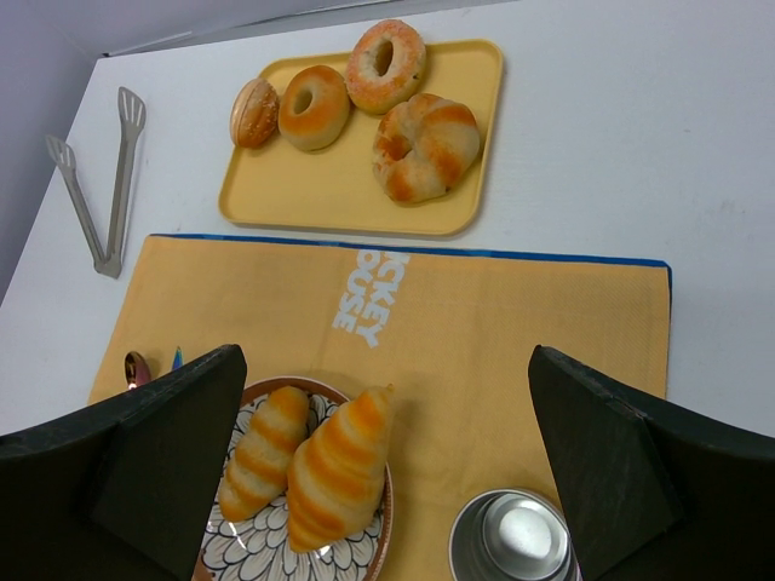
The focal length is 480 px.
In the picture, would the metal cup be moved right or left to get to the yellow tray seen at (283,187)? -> left
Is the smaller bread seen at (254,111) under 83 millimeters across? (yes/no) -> Yes.
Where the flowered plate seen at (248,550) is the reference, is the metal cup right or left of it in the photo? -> right
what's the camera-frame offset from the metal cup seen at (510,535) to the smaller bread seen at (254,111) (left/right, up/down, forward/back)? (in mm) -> left 236, then up 376, then forward 195
